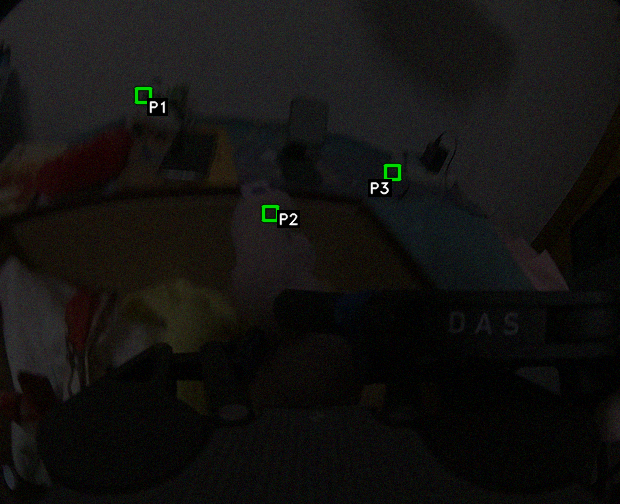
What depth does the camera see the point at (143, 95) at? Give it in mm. The depth is 350 mm.
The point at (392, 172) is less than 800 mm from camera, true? Yes
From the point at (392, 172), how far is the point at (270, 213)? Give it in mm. Best guess: 517 mm.
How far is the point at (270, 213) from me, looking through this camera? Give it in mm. It's 136 mm away.
